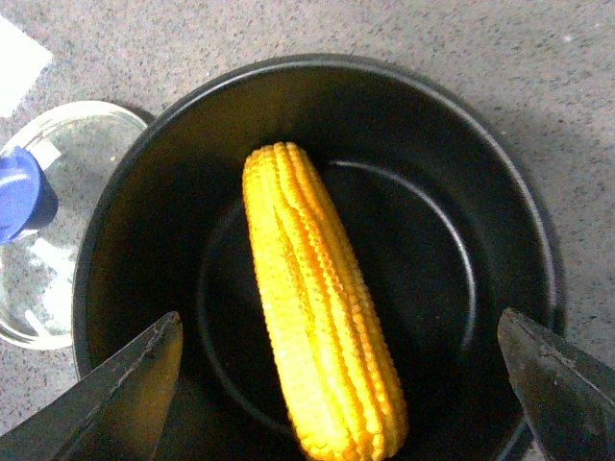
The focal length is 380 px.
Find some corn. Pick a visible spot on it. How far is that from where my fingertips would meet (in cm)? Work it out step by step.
Where the fingertips would meet: pixel (337, 321), depth ≈ 10.0 cm
Corn: pixel (336, 370), depth ≈ 15.0 cm
Forward = object depth − fingertip depth = 15.0 − 10.0 = 5.0 cm
Right of the fingertips ≈ 0.4 cm
Down from the fingertips ≈ 3.1 cm
Total distance = √(forward² + right² + down²) = √(5.0² + 0.4² + 3.1²) = 5.9 cm
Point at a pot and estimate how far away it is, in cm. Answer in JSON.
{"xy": [443, 220], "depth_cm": 19.4}
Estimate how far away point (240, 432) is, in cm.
18.9
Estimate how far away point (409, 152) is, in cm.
17.9
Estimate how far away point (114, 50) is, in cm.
28.1
